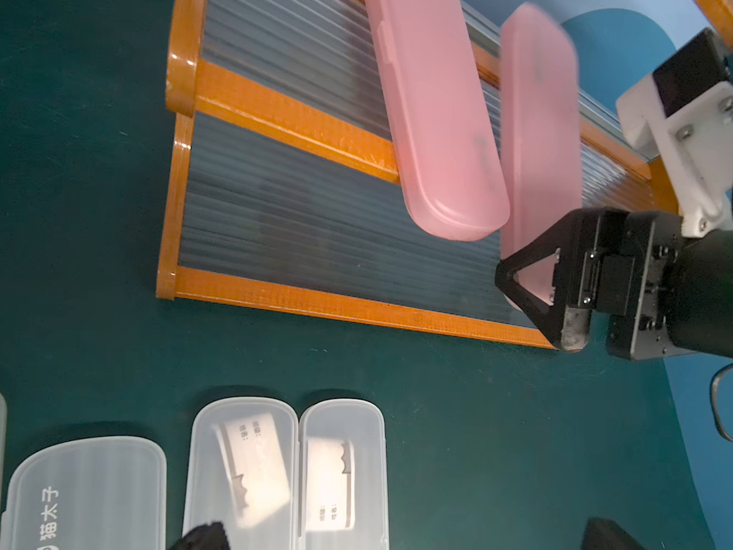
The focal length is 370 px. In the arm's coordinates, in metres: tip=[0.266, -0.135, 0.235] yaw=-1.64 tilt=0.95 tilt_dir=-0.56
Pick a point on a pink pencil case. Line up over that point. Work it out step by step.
Pink pencil case: at (448, 161)
Where the gripper would land: (249, 472)
Offset right in the image ≈ 0.056 m
Offset up in the image ≈ 0.159 m
Image right, in the arm's axes = (cos(yaw), sin(yaw)) = (cos(-1.64), sin(-1.64)) = (-0.069, -0.998)
Image up, in the arm's axes = (-sin(yaw), cos(yaw)) = (0.998, -0.069)
Move = offset right × image right + offset up × image up = 0.056 × (-0.069, -0.998) + 0.159 × (0.998, -0.069) = (0.155, -0.067) m
Target = tip + move = (0.266, -0.135) + (0.155, -0.067) = (0.421, -0.202) m
Length of the move = √(0.155² + (-0.067)²) = 0.169 m
Lined up already (within 0.02 m)? 0.169 ≥ 0.02, so no
